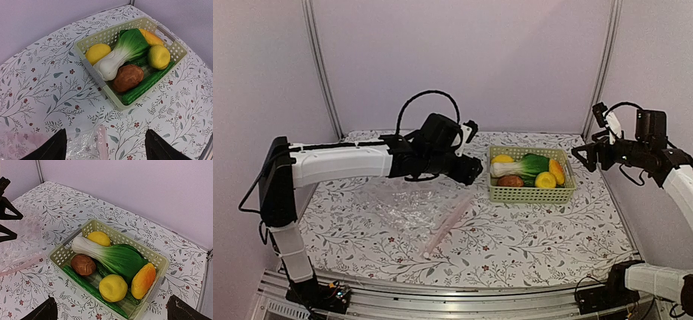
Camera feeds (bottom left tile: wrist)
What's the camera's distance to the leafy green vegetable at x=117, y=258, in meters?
0.361
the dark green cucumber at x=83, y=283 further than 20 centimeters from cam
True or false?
True
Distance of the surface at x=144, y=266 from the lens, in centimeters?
36.3
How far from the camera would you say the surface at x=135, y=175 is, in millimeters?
483
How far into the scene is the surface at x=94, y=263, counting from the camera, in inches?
14.9
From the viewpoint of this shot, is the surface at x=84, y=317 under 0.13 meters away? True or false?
False
